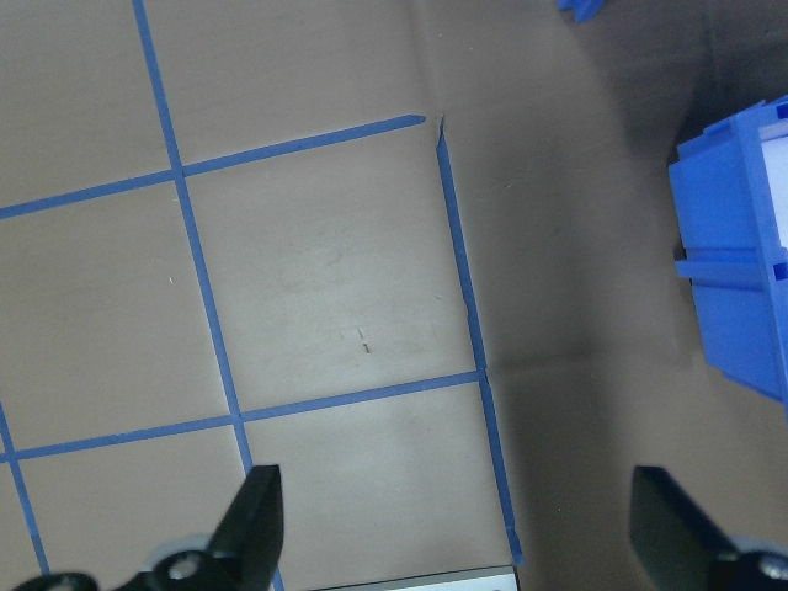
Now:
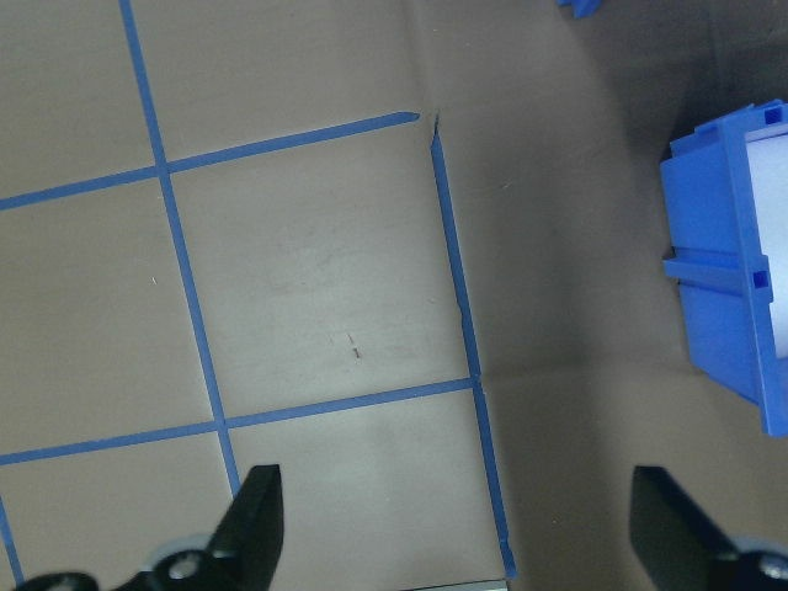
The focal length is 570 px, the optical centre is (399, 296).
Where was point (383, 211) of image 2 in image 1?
[391, 210]
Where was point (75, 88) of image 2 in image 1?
[93, 95]
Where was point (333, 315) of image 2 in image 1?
[343, 312]
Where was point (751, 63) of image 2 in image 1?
[747, 63]
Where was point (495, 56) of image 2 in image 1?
[498, 59]
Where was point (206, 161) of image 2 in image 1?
[219, 165]
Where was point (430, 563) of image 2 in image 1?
[439, 550]
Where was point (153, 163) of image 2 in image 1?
[169, 166]
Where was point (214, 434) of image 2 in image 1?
[230, 427]
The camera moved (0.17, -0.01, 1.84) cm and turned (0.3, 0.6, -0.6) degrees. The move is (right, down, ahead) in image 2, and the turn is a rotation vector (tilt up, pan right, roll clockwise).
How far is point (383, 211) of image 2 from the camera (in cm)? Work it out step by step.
Same point in image 1: (391, 210)
Lens distortion: small
With the camera's turn undone = (391, 210) rotated by (-0.3, -0.6, 0.6) degrees = (386, 213)
Shift in x = 386 − 383 = 3 px, too small to triangulate
Estimated depth ≈ 50.4 cm
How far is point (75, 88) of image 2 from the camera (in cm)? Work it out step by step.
Same point in image 1: (93, 95)
Lens distortion: small
With the camera's turn undone = (93, 95) rotated by (-0.3, -0.6, 0.6) degrees = (88, 94)
Shift in x = 88 − 75 = 13 px
Pixels from centre = 88 − 399 = -311 px
Depth = (focal length × move right − pixels from centre × move ahead) ÷ shift = (570 × 0.17 − (-311) × 1.84) ÷ 13 = (96.9 − (-572.24)) ÷ 13 = 669.14 ÷ 13 = 51.5 cm
